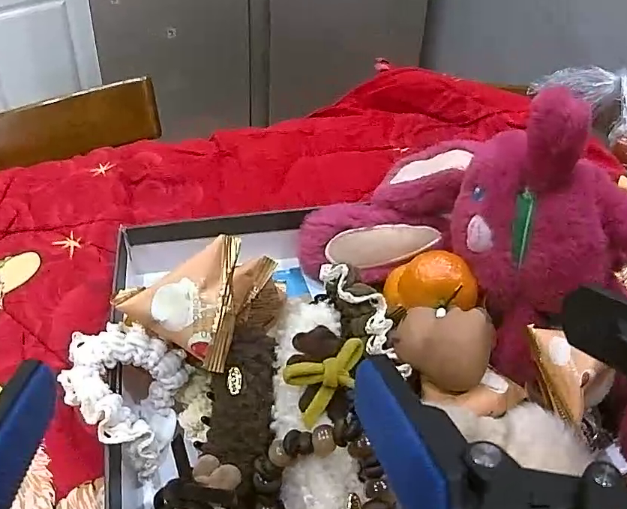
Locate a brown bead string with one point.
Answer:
(286, 494)

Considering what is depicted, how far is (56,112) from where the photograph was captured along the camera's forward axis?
43.7cm

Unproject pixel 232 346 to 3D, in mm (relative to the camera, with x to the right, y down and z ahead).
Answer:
(-35, 40, 196)

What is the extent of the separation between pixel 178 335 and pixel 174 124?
1.11m

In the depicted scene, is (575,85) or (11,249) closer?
(11,249)

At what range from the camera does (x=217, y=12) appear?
39.39 inches

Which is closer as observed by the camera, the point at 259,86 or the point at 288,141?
the point at 288,141

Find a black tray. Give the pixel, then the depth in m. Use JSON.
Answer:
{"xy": [204, 226], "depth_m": 0.269}

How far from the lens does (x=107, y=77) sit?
101.6 cm

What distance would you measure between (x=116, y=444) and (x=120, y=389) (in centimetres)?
2.7

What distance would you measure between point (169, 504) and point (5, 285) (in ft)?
0.66

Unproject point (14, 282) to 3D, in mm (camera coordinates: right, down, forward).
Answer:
(-196, 20, 259)

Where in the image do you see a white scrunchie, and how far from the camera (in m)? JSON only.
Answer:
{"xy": [114, 381], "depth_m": 0.183}

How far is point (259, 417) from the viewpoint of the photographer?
0.572 feet

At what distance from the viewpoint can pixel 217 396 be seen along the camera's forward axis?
7.13 inches

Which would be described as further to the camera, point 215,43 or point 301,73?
point 301,73

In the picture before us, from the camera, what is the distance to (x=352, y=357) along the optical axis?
0.18 metres

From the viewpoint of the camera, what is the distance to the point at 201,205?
0.33 metres

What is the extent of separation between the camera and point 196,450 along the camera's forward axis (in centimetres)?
17.0

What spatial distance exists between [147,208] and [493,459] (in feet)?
0.99
